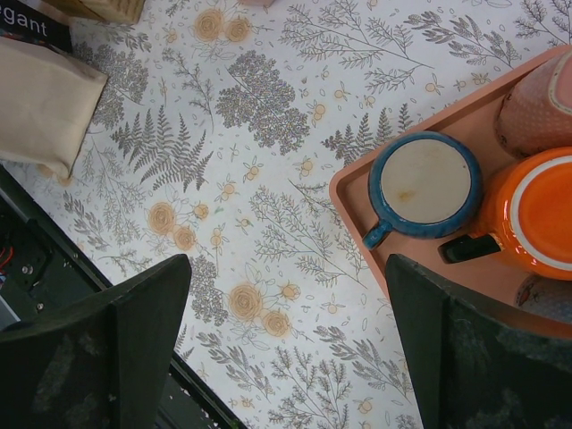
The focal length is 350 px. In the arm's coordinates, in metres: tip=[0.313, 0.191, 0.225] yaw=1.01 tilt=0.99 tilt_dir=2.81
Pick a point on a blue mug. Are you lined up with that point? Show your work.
Blue mug: pixel (424, 183)
Spot straight below the gripper: (356, 254)
Offset right in the picture ≈ 0.062 m
Offset up in the picture ≈ 0.054 m
Picture right, in the arm's axes = (cos(yaw), sin(yaw)) = (cos(1.01), sin(1.01)) = (0.532, 0.847)
Picture up, in the arm's axes = (-sin(yaw), cos(yaw)) = (-0.847, 0.532)
Move = offset right * picture right + offset up * picture up = 0.062 * (0.532, 0.847) + 0.054 * (-0.847, 0.532) = (-0.013, 0.081) m
Target = tip + move = (0.313, 0.191) + (-0.013, 0.081) = (0.300, 0.272) m
Distance to move = sqrt((-0.013)^2 + 0.081^2) = 0.082 m
Lined up (within 0.02 m)? 0.082 >= 0.02, so no
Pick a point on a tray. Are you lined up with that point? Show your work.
Tray: pixel (357, 191)
Spot straight below the gripper: (356, 254)
Offset right in the picture ≈ 0.005 m
Offset up in the picture ≈ 0.061 m
Picture right, in the arm's axes = (cos(yaw), sin(yaw)) = (cos(1.01), sin(1.01)) = (0.532, 0.847)
Picture up, in the arm's axes = (-sin(yaw), cos(yaw)) = (-0.847, 0.532)
Move = offset right * picture right + offset up * picture up = 0.005 * (0.532, 0.847) + 0.061 * (-0.847, 0.532) = (-0.049, 0.037) m
Target = tip + move = (0.313, 0.191) + (-0.049, 0.037) = (0.264, 0.228) m
Distance to move = sqrt((-0.049)^2 + 0.037^2) = 0.061 m
Lined up (within 0.02 m)? 0.061 >= 0.02, so no
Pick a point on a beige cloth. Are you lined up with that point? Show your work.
Beige cloth: pixel (40, 106)
Spot straight below the gripper: (356, 254)
Offset right in the picture ≈ -0.369 m
Offset up in the picture ≈ 0.180 m
Picture right, in the arm's axes = (cos(yaw), sin(yaw)) = (cos(1.01), sin(1.01)) = (0.532, 0.847)
Picture up, in the arm's axes = (-sin(yaw), cos(yaw)) = (-0.847, 0.532)
Move = offset right * picture right + offset up * picture up = -0.369 * (0.532, 0.847) + 0.180 * (-0.847, 0.532) = (-0.349, -0.217) m
Target = tip + move = (0.313, 0.191) + (-0.349, -0.217) = (-0.036, -0.026) m
Distance to move = sqrt((-0.349)^2 + (-0.217)^2) = 0.411 m
Lined up (within 0.02 m)? 0.411 >= 0.02, so no
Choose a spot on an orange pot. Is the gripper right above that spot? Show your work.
Orange pot: pixel (536, 210)
Spot straight below the gripper: (356, 254)
Offset right in the picture ≈ 0.126 m
Offset up in the picture ≈ 0.030 m
Picture right, in the arm's axes = (cos(yaw), sin(yaw)) = (cos(1.01), sin(1.01)) = (0.532, 0.847)
Picture up, in the arm's axes = (-sin(yaw), cos(yaw)) = (-0.847, 0.532)
Move = offset right * picture right + offset up * picture up = 0.126 * (0.532, 0.847) + 0.030 * (-0.847, 0.532) = (0.042, 0.123) m
Target = tip + move = (0.313, 0.191) + (0.042, 0.123) = (0.355, 0.314) m
Distance to move = sqrt(0.042^2 + 0.123^2) = 0.130 m
Lined up (within 0.02 m)? 0.130 >= 0.02, so no
